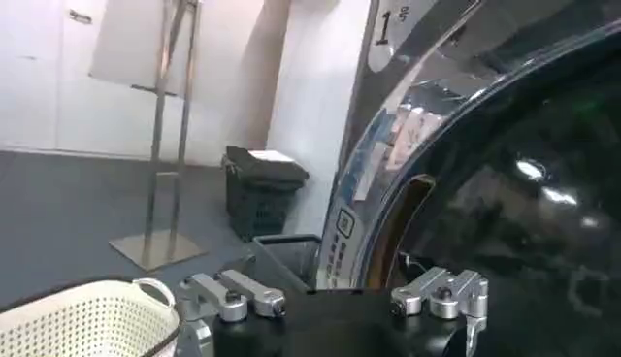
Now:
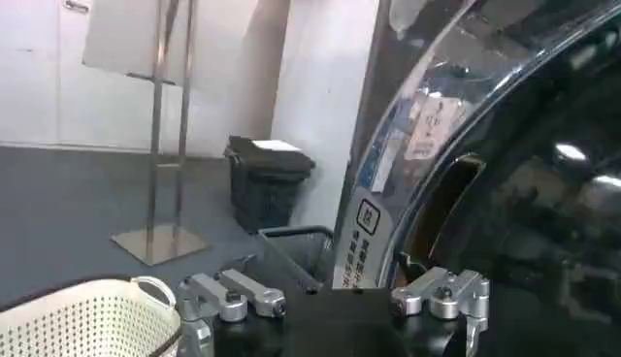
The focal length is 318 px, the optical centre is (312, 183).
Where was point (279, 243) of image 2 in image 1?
[273, 250]
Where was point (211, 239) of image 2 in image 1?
[206, 245]
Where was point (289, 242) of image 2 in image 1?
[283, 249]
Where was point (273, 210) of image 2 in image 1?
[267, 219]
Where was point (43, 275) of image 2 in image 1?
[43, 278]
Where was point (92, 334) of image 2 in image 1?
[93, 333]
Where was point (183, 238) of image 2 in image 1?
[180, 244]
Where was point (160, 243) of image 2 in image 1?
[157, 248]
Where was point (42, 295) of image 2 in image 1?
[49, 294]
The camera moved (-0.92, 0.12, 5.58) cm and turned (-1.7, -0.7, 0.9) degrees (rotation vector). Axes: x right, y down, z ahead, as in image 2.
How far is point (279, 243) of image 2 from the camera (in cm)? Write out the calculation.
Match in image 1: (273, 250)
Lens distortion: small
Corrected for the turn = (273, 250) rotated by (1.7, 0.7, -0.9) degrees = (278, 241)
Shift in y = 241 − 243 = -2 px, too small to triangulate
Depth ≈ 119.1 cm
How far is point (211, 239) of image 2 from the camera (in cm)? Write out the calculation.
Match in image 1: (206, 245)
Lens distortion: small
Corrected for the turn = (206, 245) rotated by (1.7, 0.7, -0.9) degrees = (212, 237)
Shift in y = 237 − 239 = -2 px, too small to triangulate
Depth ≈ 161.1 cm
